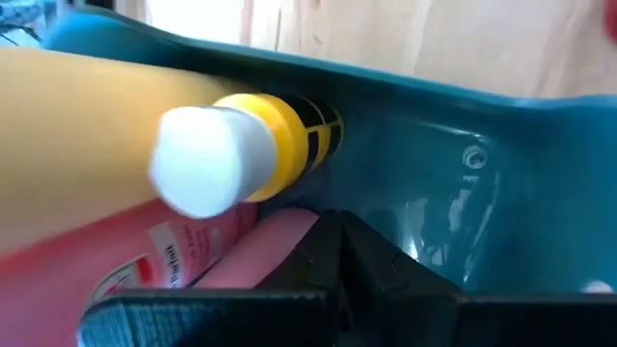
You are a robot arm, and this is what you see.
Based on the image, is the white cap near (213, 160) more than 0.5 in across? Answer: yes
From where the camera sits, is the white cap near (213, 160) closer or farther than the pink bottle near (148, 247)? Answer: closer
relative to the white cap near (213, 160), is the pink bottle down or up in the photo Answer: down
